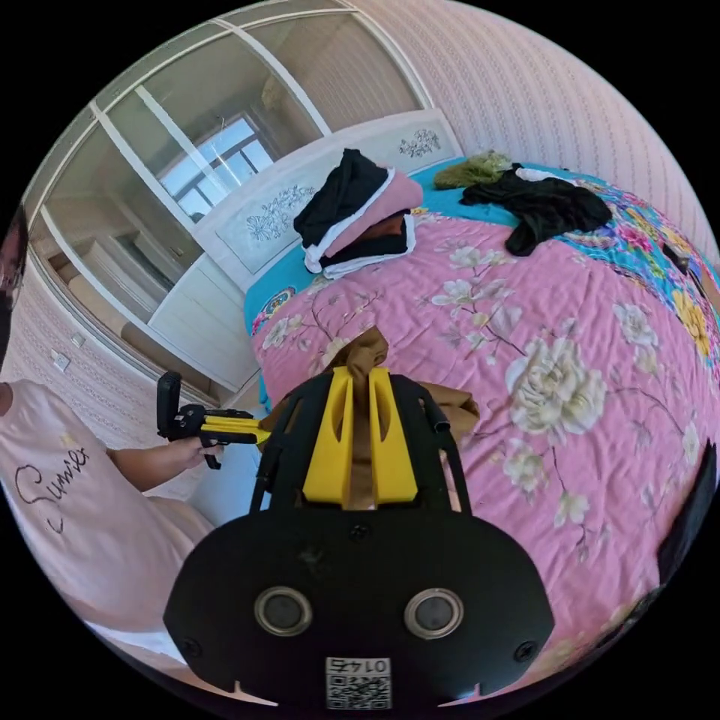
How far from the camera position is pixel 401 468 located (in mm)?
65

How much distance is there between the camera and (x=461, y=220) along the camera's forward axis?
48.7 centimetres

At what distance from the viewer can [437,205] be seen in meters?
0.604

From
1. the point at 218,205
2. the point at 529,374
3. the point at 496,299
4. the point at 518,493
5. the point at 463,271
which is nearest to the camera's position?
the point at 518,493

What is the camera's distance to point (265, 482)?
0.062 meters

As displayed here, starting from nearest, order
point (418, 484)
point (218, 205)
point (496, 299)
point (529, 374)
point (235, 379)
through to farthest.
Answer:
point (418, 484), point (529, 374), point (496, 299), point (218, 205), point (235, 379)

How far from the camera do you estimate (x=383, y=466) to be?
2.61 inches

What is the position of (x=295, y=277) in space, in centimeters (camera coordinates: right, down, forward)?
(-26.0, -35.5, 75.0)

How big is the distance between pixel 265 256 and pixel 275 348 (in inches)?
25.40

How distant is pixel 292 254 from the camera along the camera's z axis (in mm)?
875

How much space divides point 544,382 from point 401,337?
0.801ft

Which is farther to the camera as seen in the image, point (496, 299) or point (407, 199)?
point (407, 199)

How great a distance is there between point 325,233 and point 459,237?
334 mm

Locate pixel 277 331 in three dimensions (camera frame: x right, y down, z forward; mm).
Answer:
(-239, -103, 557)

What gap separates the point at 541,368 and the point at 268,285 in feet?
3.130

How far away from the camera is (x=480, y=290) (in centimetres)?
34.6

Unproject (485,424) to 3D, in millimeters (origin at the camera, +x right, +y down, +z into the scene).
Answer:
(160, 72, 240)

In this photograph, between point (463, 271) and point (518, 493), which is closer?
point (518, 493)

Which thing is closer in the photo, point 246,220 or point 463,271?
point 463,271

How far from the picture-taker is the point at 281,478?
0.201 ft

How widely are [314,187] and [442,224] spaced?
0.693m

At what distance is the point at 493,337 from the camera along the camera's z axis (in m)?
0.296

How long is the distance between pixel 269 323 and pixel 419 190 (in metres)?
0.560
